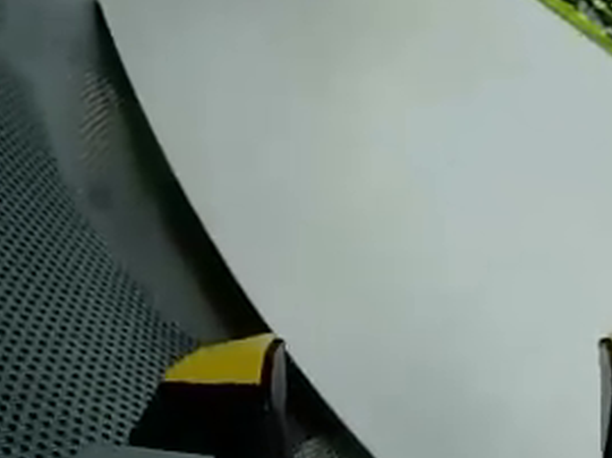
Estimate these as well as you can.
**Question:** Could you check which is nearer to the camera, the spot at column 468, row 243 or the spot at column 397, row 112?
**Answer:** the spot at column 468, row 243

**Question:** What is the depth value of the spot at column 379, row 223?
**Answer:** 18.8 cm

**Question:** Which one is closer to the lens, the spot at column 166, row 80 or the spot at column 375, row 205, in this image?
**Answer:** the spot at column 375, row 205

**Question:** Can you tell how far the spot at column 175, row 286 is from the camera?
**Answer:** 20.1 cm

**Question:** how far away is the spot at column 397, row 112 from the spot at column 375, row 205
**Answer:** 4.8 cm

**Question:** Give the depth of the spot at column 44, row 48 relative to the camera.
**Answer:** 22.9 cm

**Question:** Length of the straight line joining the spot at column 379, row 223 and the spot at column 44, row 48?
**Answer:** 20.7 cm

